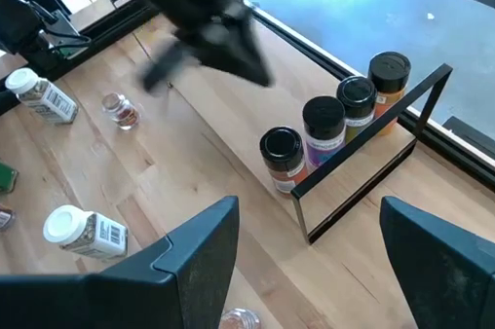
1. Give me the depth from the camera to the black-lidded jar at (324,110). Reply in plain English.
Depth: 33.2 cm.
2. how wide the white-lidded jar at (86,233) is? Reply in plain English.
Roughly 5.6 cm.
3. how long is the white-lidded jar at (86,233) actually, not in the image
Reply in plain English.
My estimate is 10.7 cm.
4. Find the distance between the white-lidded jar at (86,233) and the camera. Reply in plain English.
That's 38.1 cm.
